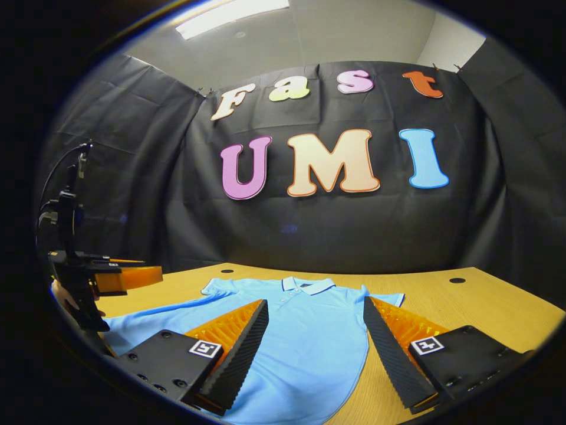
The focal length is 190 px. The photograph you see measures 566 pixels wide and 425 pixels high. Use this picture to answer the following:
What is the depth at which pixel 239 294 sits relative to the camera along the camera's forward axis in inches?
18.22

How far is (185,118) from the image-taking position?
97.5 centimetres

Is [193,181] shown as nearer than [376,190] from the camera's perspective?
No

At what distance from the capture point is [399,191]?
0.58 meters

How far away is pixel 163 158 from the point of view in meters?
0.87

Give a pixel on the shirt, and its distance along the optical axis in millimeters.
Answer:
(332, 334), 254 millimeters

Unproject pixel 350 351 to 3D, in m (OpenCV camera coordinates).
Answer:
(0.088, 0.237, 0.196)

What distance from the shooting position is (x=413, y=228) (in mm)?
554

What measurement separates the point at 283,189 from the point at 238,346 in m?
0.73

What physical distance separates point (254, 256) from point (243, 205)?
265 mm

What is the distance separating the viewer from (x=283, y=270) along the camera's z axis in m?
0.78

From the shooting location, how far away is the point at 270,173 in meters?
0.80

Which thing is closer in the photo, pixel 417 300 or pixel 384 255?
pixel 417 300

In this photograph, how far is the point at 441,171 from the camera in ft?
1.67

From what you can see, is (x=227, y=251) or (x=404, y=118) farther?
(x=227, y=251)

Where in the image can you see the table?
(470, 307)

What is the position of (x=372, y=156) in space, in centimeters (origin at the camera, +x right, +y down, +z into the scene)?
(33.6, -25.0, 64.1)

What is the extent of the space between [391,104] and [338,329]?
37.32 inches

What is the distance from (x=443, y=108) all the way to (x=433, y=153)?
32.0 cm
